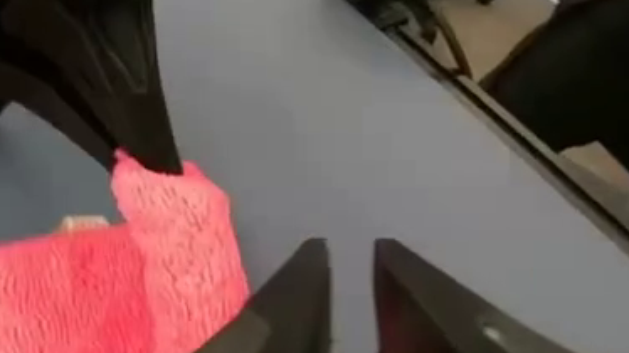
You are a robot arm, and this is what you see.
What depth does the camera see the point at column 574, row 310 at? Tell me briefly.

23.1cm from the camera.

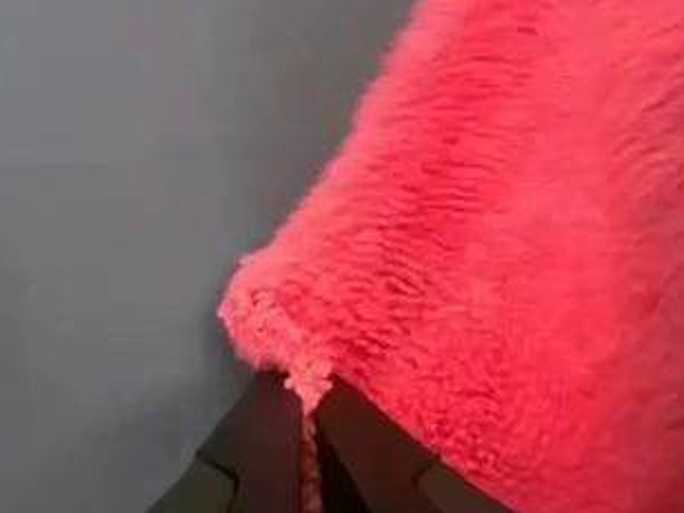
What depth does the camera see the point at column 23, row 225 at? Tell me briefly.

11.1cm from the camera.

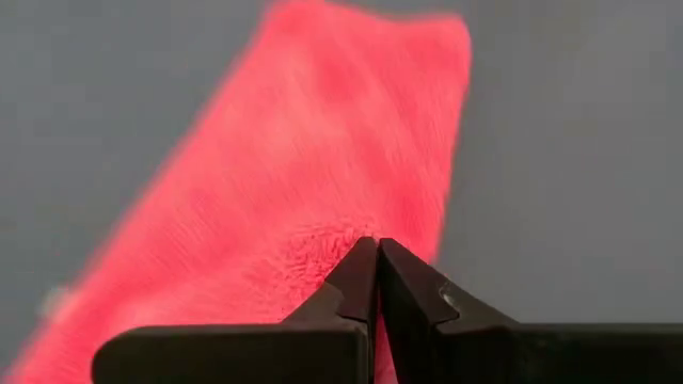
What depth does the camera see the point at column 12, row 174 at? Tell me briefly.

19.3cm from the camera.

